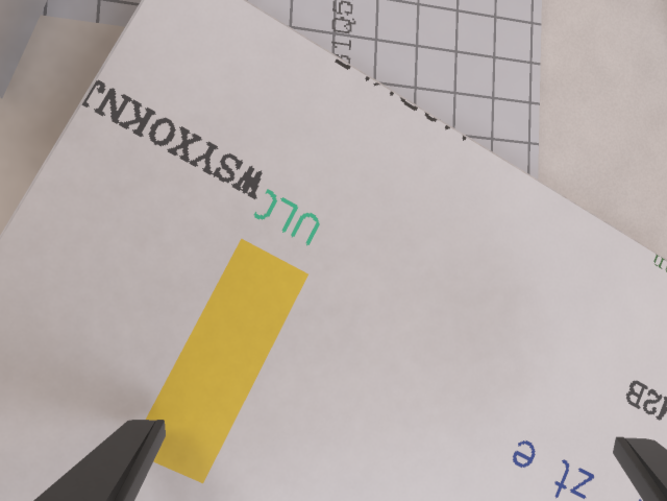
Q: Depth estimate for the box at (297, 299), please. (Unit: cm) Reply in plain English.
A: The box at (297, 299) sits about 14.9 centimeters away.
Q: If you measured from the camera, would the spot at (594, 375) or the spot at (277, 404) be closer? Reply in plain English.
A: The spot at (277, 404) is closer.
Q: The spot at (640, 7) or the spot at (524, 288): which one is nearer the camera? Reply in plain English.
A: Closer: the spot at (524, 288)
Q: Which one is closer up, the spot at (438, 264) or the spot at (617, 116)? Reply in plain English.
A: Going with the spot at (438, 264).
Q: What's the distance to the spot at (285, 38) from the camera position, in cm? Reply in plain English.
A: 15.2 centimeters or so.
